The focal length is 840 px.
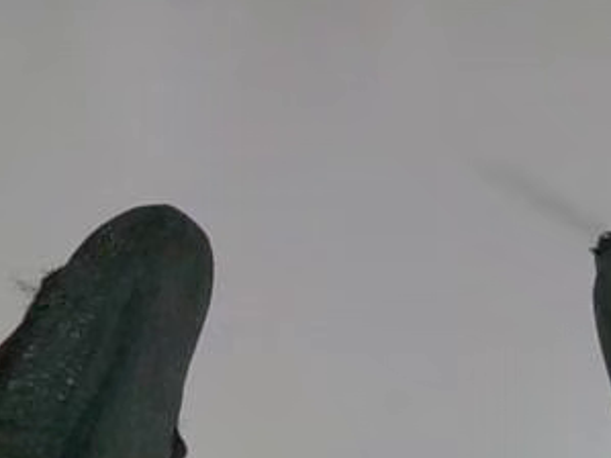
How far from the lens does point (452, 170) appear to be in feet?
1.32

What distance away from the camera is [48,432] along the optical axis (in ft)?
0.20

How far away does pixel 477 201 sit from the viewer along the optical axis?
1.244 feet

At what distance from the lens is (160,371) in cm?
8.4

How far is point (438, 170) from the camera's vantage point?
0.40 m

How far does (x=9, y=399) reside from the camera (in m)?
0.06

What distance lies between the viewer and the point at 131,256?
3.38 inches

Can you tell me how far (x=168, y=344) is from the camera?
8.7 centimetres

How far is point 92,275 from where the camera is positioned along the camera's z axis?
8.1cm
